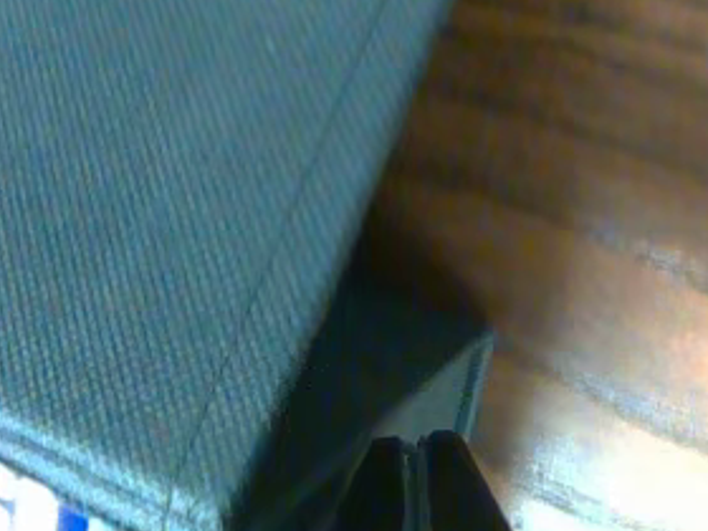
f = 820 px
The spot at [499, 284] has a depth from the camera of 139mm.
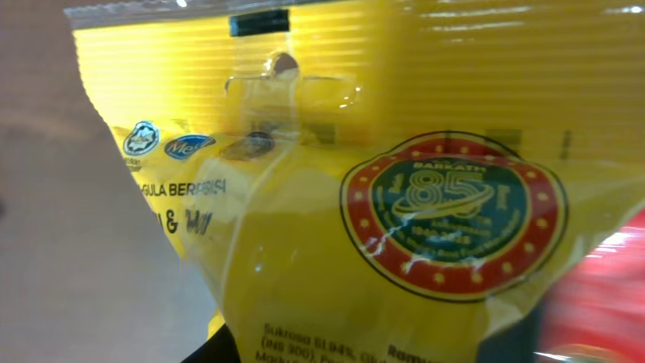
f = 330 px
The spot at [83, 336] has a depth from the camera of 231mm.
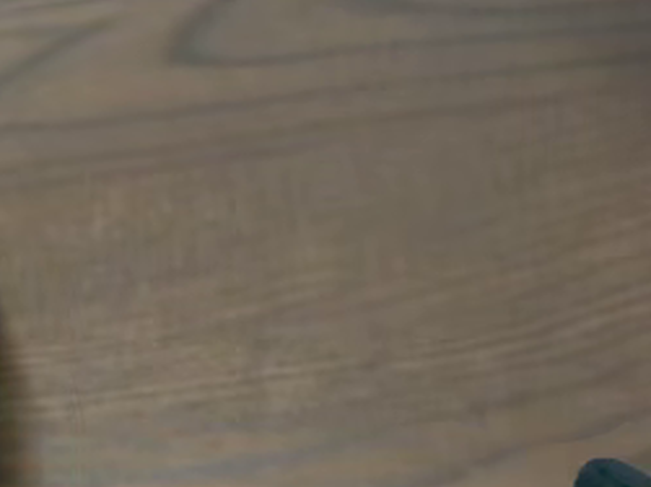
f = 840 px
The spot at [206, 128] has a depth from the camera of 412mm.
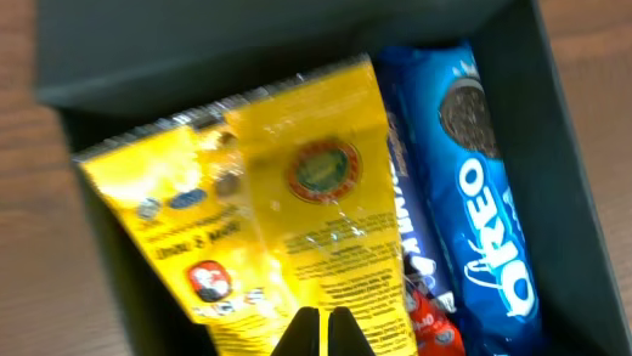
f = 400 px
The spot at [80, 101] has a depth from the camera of 150mm.
